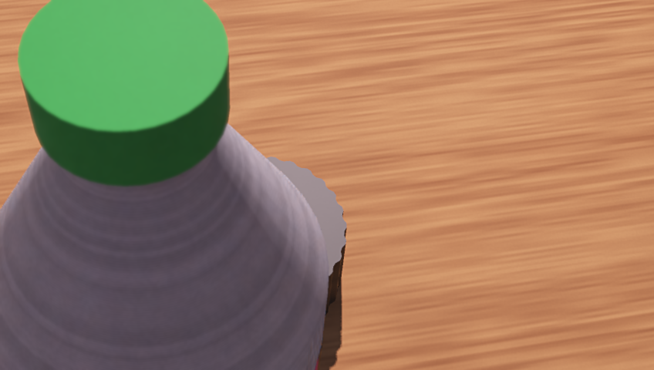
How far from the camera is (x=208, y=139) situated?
16.0cm

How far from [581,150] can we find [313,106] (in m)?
0.102

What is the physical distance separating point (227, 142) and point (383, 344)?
0.189 meters

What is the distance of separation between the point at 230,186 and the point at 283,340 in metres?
0.033

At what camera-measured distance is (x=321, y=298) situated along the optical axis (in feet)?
0.663

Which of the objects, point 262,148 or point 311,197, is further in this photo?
point 262,148

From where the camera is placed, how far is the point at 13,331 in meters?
0.186

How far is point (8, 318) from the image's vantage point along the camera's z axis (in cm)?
18.7

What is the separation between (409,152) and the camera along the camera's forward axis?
0.401 metres

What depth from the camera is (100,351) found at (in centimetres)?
17.9

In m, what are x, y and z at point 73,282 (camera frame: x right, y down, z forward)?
(-0.041, 0.016, 0.174)

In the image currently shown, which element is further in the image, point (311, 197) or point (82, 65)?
point (311, 197)

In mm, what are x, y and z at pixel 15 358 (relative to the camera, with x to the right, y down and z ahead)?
(-54, 30, 188)

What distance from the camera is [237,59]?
42.3 cm

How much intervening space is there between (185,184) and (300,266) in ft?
0.119

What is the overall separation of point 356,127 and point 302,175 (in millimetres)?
54

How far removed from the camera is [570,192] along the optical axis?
0.394 meters

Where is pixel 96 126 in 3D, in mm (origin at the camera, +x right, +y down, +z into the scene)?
(-31, -8, 148)

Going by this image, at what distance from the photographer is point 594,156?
1.328 ft

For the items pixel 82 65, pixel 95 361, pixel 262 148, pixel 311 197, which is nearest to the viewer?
pixel 82 65

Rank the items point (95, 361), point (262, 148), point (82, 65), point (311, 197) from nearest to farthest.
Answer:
point (82, 65), point (95, 361), point (311, 197), point (262, 148)

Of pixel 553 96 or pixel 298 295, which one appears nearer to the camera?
pixel 298 295
